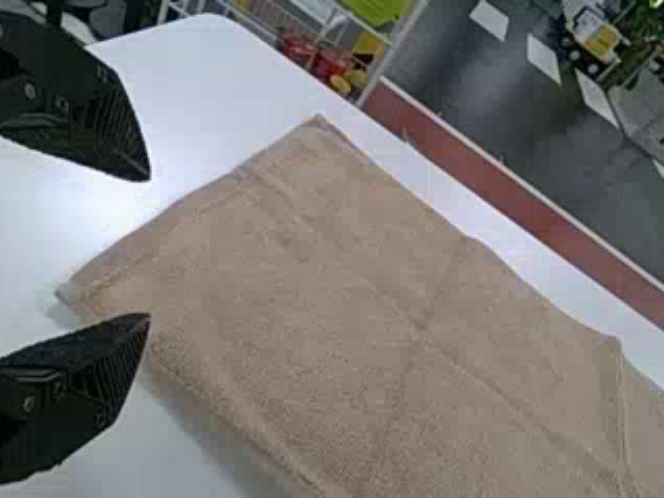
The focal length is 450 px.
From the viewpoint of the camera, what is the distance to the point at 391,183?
470 mm

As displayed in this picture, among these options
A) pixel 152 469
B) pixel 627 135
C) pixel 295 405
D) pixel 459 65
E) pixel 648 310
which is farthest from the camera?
pixel 627 135

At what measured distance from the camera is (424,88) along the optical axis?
10.696 feet

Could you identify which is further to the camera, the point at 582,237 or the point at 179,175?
the point at 582,237

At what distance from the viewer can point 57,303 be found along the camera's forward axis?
0.229 meters

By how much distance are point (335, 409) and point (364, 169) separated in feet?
0.859

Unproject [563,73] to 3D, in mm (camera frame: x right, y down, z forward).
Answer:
(3194, -2432, 6333)

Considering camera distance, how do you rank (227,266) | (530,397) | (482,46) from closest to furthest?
(227,266)
(530,397)
(482,46)

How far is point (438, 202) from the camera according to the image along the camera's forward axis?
496 millimetres

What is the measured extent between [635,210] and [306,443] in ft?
14.622

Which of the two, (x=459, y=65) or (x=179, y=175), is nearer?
(x=179, y=175)

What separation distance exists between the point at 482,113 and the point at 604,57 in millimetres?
5407

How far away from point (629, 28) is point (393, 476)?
9.456 metres

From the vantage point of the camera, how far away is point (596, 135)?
4.920 meters

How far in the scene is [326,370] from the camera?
0.946ft

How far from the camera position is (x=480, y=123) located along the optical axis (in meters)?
3.370

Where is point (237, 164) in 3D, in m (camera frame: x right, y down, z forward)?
(-0.079, -0.070, 0.369)

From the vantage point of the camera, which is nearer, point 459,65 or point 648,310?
point 648,310

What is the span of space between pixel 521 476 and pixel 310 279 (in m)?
0.200

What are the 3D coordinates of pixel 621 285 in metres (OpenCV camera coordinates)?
(1.701, 0.214, 2.717)

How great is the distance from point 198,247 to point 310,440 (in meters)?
0.140

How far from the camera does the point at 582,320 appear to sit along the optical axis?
0.492 m

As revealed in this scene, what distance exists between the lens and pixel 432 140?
8.851 feet
